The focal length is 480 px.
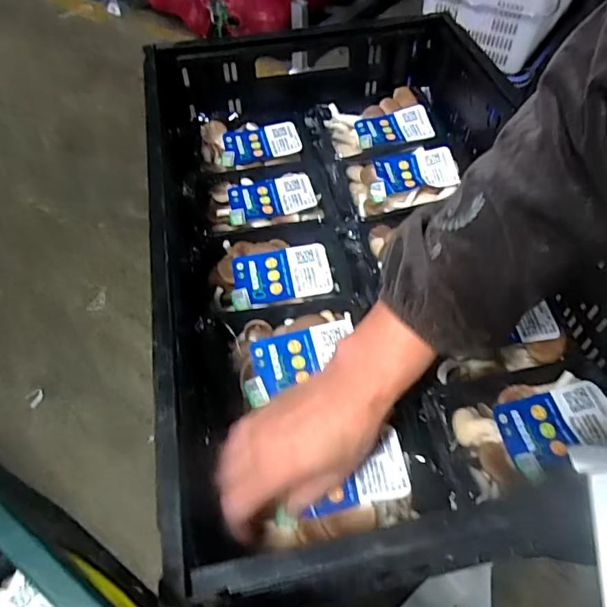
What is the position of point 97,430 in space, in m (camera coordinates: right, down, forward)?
(-0.476, 0.293, 1.117)

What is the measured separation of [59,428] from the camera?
3.653 feet

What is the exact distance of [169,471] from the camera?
278mm

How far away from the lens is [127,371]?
4.015ft

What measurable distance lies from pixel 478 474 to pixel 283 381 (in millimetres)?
191

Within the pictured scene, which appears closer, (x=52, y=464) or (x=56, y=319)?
(x=52, y=464)

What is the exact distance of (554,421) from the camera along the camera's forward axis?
16.00 inches

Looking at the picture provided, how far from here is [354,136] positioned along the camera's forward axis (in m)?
0.673

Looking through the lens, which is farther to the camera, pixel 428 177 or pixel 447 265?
pixel 428 177

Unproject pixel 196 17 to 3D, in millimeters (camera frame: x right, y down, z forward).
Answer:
(-440, -1173, 1979)

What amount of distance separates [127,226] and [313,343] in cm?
132.2

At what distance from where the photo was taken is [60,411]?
3.767 feet

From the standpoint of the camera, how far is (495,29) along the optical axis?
151.5 centimetres

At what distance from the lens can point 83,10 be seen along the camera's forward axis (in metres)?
2.211

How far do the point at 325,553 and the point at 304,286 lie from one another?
0.288 meters

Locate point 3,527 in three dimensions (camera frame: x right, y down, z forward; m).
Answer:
(-0.132, 0.098, 0.211)

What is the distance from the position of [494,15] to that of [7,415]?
175.9cm

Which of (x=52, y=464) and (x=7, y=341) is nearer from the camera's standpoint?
(x=52, y=464)

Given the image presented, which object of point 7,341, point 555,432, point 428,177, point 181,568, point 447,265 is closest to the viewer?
point 181,568

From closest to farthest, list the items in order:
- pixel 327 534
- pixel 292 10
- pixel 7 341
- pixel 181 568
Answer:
pixel 181 568 < pixel 327 534 < pixel 7 341 < pixel 292 10

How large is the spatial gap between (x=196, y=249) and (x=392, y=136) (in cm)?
32.3

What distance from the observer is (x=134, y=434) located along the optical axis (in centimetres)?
110.7

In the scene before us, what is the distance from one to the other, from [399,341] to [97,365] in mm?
1114
